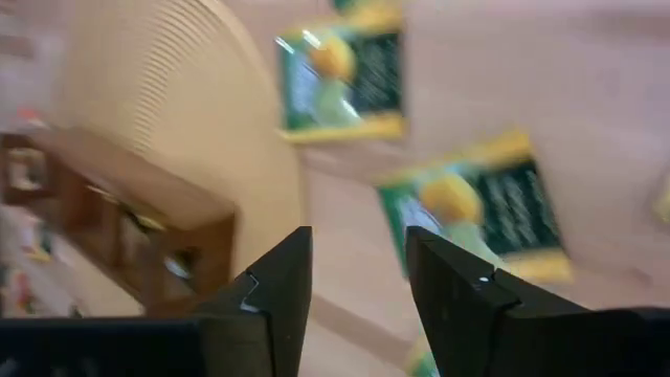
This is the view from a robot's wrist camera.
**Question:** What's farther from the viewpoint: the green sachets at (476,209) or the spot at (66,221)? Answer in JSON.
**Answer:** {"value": "spot at (66,221)"}

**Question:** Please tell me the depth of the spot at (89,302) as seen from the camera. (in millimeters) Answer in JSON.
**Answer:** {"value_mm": 404}

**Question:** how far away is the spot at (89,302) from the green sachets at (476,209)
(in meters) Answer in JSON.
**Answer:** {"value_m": 0.455}

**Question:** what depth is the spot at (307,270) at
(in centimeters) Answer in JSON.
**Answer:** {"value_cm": 9.0}

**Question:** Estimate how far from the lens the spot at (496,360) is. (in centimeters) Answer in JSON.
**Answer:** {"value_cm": 6.1}

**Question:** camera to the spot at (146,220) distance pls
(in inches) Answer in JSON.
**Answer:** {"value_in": 8.4}

